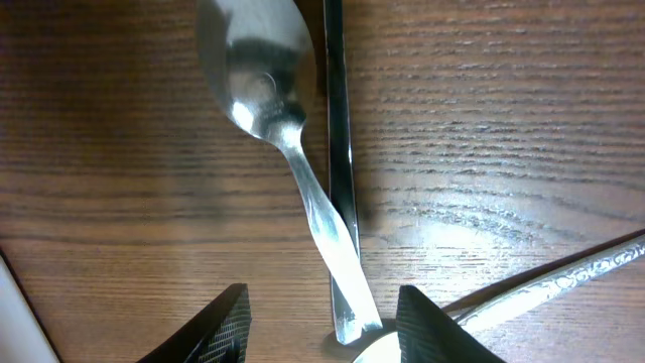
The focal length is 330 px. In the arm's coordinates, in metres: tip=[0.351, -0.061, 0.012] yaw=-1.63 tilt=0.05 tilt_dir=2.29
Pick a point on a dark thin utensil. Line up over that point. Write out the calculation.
Dark thin utensil: at (338, 151)
Where the gripper would land: (321, 257)
Gap right in the picture: about 0.005 m
Gap up in the picture: about 0.038 m
Picture right, in the arm's axes = (cos(yaw), sin(yaw)) = (cos(-1.63), sin(-1.63)) = (-0.059, -0.998)
Picture up, in the arm's axes = (-sin(yaw), cos(yaw)) = (0.998, -0.059)
Move = gap right * picture right + gap up * picture up = 0.005 * (-0.059, -0.998) + 0.038 * (0.998, -0.059) = (0.038, -0.007) m
Target = tip + move = (0.351, -0.061) + (0.038, -0.007) = (0.389, -0.068) m
Length of the move = sqrt(0.038^2 + (-0.007)^2) = 0.039 m
Already lined up (within 0.02 m)? 0.039 >= 0.02, so no
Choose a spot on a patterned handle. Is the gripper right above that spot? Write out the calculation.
Patterned handle: at (564, 282)
Where the gripper would land: (321, 257)
Gap right in the picture: about 0.087 m
Gap up in the picture: about -0.011 m
Picture right, in the arm's axes = (cos(yaw), sin(yaw)) = (cos(-1.63), sin(-1.63)) = (-0.059, -0.998)
Picture up, in the arm's axes = (-sin(yaw), cos(yaw)) = (0.998, -0.059)
Move = gap right * picture right + gap up * picture up = 0.087 * (-0.059, -0.998) + (-0.011) * (0.998, -0.059) = (-0.016, -0.086) m
Target = tip + move = (0.351, -0.061) + (-0.016, -0.086) = (0.335, -0.147) m
Length of the move = sqrt((-0.016)^2 + (-0.086)^2) = 0.087 m
Lined up (within 0.02 m)? 0.087 >= 0.02, so no
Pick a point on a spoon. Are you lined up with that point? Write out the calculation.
Spoon: at (252, 61)
Where the gripper would land: (321, 257)
Gap right in the picture: about -0.018 m
Gap up in the picture: about 0.063 m
Picture right, in the arm's axes = (cos(yaw), sin(yaw)) = (cos(-1.63), sin(-1.63)) = (-0.059, -0.998)
Picture up, in the arm's axes = (-sin(yaw), cos(yaw)) = (0.998, -0.059)
Move = gap right * picture right + gap up * picture up = -0.018 * (-0.059, -0.998) + 0.063 * (0.998, -0.059) = (0.064, 0.014) m
Target = tip + move = (0.351, -0.061) + (0.064, 0.014) = (0.415, -0.047) m
Length of the move = sqrt(0.064^2 + 0.014^2) = 0.066 m
Lined up (within 0.02 m)? 0.066 >= 0.02, so no
